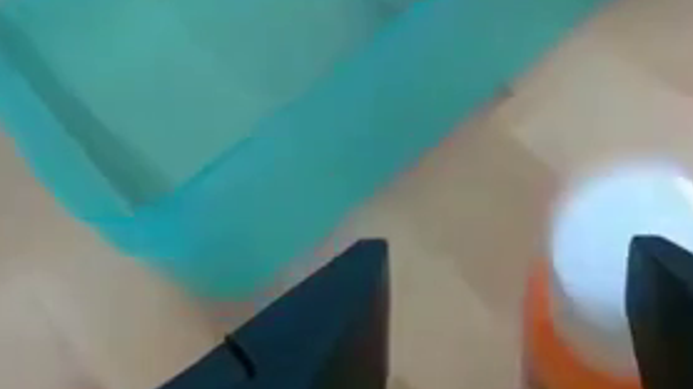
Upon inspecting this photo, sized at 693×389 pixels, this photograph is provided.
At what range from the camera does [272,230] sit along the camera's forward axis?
0.21 m

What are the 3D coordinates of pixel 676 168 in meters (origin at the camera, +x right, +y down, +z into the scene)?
(0.096, -0.007, 0.226)

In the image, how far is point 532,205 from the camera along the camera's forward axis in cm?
22.9

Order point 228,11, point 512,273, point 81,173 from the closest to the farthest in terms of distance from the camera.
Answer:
point 81,173, point 512,273, point 228,11

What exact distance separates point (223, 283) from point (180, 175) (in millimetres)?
52

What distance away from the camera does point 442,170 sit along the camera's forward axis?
0.790 ft

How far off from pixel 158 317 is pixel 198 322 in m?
0.01

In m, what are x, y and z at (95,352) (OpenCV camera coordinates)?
(-0.067, 0.043, 0.234)

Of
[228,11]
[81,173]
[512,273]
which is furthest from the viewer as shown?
[228,11]

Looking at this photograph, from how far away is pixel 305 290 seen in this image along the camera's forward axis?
0.294ft

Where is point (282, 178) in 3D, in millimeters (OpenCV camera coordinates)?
(-14, -4, 195)

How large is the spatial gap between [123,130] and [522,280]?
5.41 inches

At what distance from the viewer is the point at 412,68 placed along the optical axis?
0.20 m

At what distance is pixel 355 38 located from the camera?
27.2 cm

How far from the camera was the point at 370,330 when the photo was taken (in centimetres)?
8.7

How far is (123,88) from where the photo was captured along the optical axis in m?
0.28

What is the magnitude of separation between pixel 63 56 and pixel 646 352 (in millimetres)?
246

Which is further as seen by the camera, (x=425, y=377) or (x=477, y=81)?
(x=477, y=81)

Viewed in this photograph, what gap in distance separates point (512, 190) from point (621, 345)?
120 millimetres

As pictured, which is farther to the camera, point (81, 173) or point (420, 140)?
point (420, 140)

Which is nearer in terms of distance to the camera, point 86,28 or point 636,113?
point 636,113

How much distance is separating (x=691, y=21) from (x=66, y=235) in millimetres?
207

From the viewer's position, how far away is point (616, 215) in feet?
0.38
